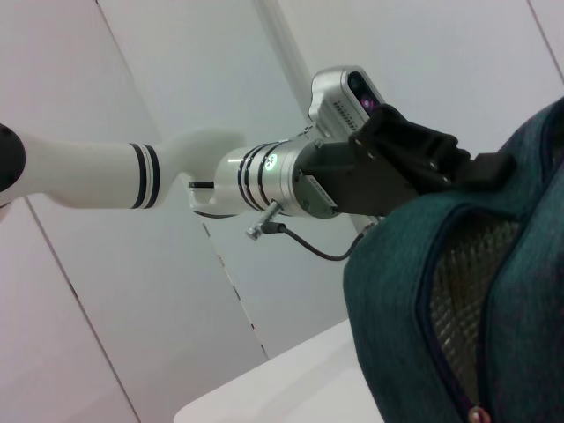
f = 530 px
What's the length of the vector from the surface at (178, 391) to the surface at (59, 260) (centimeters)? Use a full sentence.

The estimated distance from the surface at (59, 260) to the surface at (178, 391) is 42.1 cm.

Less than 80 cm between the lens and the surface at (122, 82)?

no

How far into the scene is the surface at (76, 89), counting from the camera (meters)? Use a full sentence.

From the viewpoint of this photo, the surface at (76, 89) is 1.323 m away.

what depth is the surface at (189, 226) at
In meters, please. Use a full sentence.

In camera coordinates, the surface at (189, 226) has a depth of 1.312 m.

